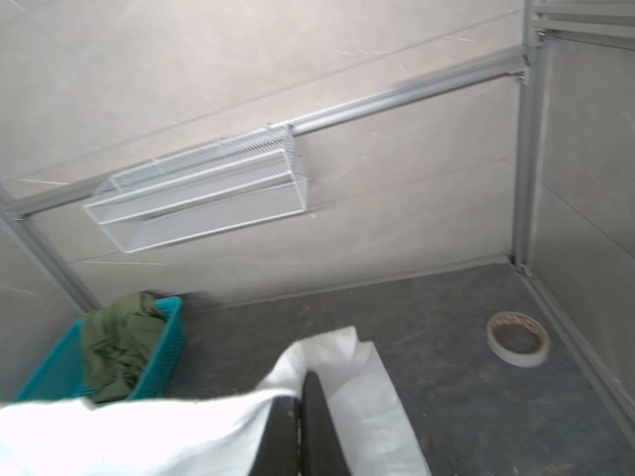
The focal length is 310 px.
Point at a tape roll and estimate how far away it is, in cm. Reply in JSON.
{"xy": [528, 352], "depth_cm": 54.6}
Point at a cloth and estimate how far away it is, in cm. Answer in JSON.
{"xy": [123, 329], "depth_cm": 79.5}
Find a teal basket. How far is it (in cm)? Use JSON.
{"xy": [55, 381], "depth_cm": 77.2}
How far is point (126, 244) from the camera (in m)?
0.686
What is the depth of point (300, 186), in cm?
58.1
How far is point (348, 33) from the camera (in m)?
0.530
